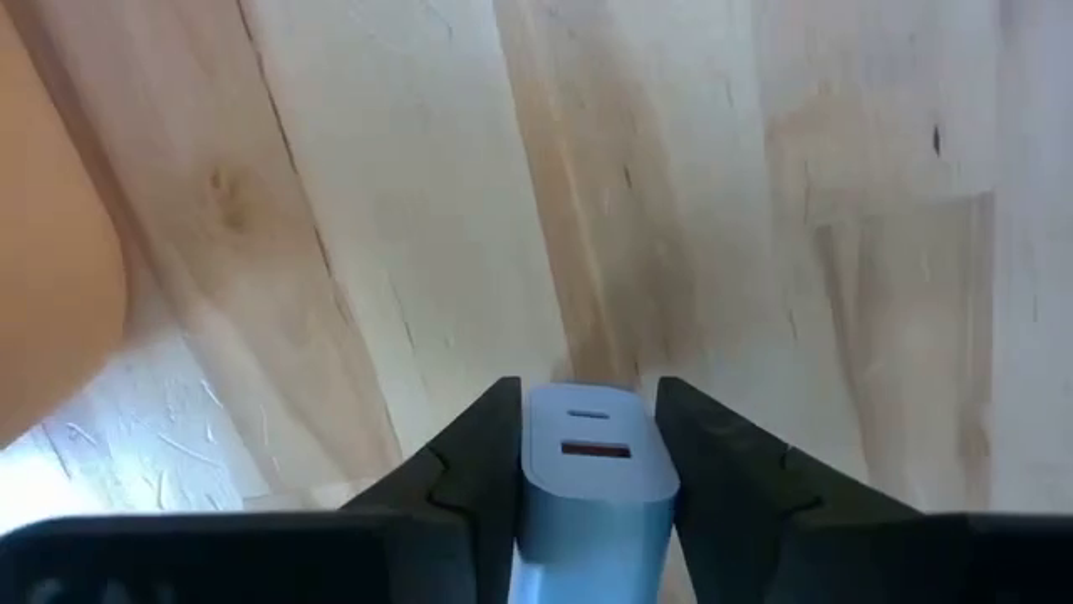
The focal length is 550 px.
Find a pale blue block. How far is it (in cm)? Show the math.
Location: (585, 487)
Edge pixels: (523, 492), (674, 501)
Span in pixels = sqrt((674 - 523)^2 + (501 - 492)^2) = 151 px
Actual span: about 2.3 cm
Distance from the camera = focal length * actual span / span in pixels = 550 * 2.3 / 151 = 8.4 cm
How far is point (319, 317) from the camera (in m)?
0.121
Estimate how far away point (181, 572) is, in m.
0.035
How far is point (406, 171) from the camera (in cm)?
11.3
